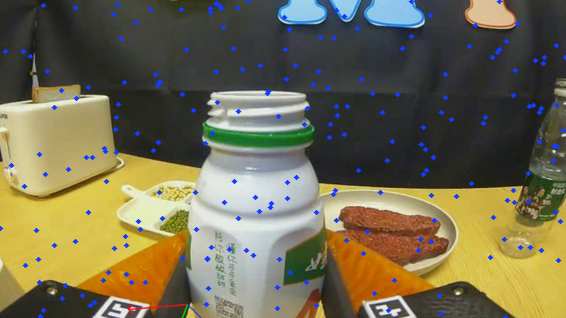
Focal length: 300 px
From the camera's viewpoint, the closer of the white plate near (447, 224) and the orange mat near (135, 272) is the orange mat.
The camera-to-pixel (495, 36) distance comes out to 51 cm.
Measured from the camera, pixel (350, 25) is 57 cm away.
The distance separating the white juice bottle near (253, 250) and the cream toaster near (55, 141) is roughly 46 cm.
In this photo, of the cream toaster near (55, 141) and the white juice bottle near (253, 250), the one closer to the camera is the white juice bottle.
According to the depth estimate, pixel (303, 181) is 10 cm from the camera.
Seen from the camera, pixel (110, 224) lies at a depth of 33 cm.
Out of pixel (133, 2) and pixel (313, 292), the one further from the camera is pixel (133, 2).
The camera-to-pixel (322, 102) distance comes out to 63 cm.
